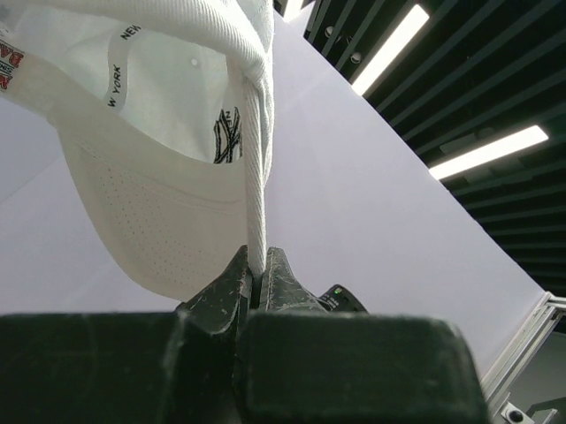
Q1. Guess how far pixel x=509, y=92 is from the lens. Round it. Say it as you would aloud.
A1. Six feet.

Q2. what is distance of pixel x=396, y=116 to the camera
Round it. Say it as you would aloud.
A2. Nine feet.

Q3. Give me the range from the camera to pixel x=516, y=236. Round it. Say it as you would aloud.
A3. Nine feet.

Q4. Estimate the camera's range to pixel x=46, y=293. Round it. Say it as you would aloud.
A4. Two feet.

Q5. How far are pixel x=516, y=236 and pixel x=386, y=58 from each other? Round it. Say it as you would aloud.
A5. Six feet.

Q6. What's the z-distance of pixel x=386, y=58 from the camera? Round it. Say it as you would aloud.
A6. Seven feet.

